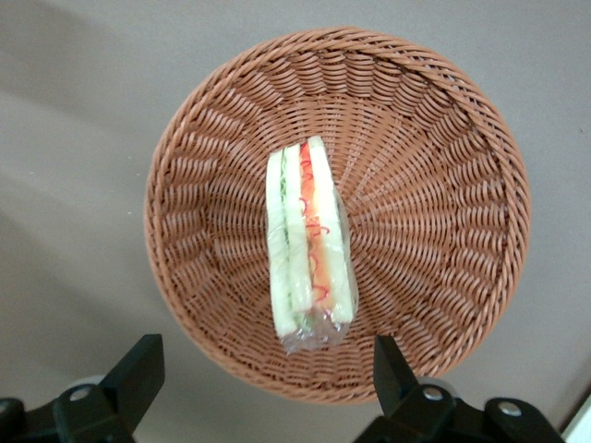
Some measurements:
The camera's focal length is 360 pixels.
### What's the distance from my viewpoint to the spot at column 406, row 245?
The spot at column 406, row 245 sits about 0.31m away.

### Who is nearer to the camera, the spot at column 164, row 306 or the spot at column 136, row 404?
The spot at column 136, row 404, by the look of it.

### The spot at column 201, row 134 or the spot at column 512, row 336, farther from camera?
The spot at column 512, row 336, I'd say.

### I want to know how far the spot at column 232, row 306 is from the camera.
It's 0.33m away.

### At what distance from the camera does the spot at column 402, row 157 appear?
0.29m from the camera.

